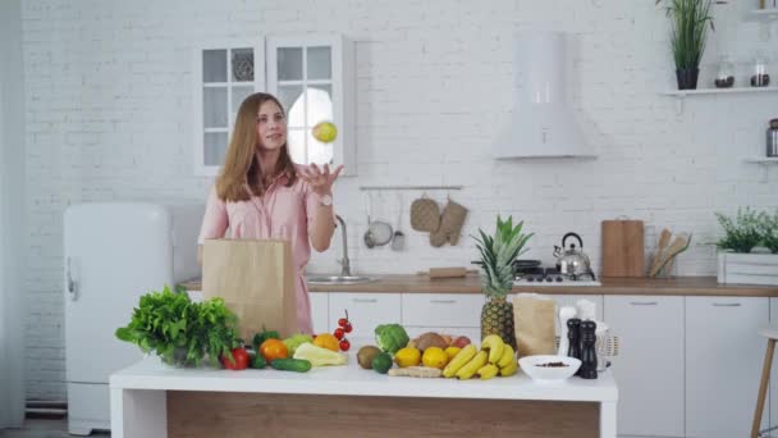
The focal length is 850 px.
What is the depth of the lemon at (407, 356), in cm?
247.9
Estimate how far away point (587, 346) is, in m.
2.371
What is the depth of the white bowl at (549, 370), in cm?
231.1
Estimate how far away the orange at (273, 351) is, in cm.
254.1
